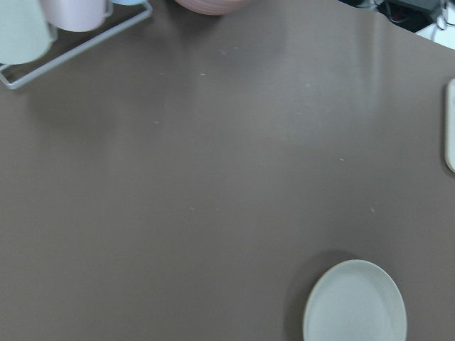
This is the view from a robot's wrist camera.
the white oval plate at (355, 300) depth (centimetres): 54
